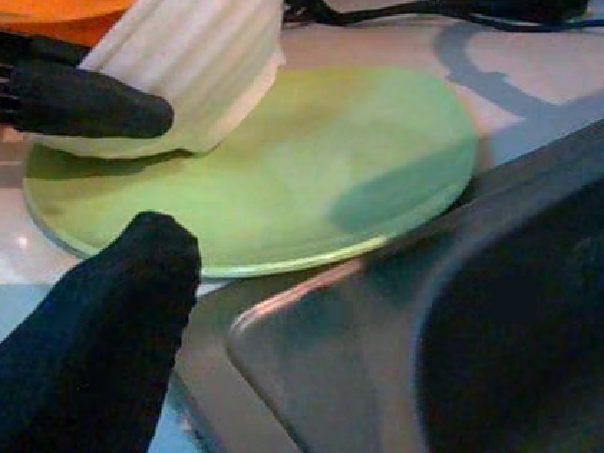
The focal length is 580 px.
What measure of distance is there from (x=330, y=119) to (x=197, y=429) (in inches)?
8.24

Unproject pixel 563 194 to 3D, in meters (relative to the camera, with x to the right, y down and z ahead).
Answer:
(0.125, -0.016, 0.266)

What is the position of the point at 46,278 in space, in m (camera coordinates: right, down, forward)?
(-0.100, 0.020, 0.237)

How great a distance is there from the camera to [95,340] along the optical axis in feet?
0.230

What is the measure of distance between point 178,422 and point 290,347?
0.138 ft

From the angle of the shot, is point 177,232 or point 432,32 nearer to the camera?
point 177,232

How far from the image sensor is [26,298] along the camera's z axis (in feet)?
0.750

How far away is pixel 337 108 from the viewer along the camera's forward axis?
1.136 ft

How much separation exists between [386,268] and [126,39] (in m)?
0.137

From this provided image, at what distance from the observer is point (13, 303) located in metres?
0.228

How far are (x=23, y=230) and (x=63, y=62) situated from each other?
79 millimetres

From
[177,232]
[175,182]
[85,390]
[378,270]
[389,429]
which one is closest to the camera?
[85,390]

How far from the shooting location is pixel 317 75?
1.255 feet

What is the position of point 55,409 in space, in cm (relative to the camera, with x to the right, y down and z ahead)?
(-2.6, 1.9, 6.4)

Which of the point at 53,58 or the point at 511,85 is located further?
the point at 511,85

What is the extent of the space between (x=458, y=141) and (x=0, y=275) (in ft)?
0.707

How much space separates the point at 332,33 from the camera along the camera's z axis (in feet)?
1.696

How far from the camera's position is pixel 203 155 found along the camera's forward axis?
30.7 cm

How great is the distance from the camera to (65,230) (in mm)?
248

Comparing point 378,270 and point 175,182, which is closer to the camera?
point 378,270

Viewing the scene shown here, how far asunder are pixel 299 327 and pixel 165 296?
11.9cm

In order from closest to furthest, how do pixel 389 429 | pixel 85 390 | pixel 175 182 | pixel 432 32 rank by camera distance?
1. pixel 85 390
2. pixel 389 429
3. pixel 175 182
4. pixel 432 32

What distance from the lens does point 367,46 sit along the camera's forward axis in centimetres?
47.5
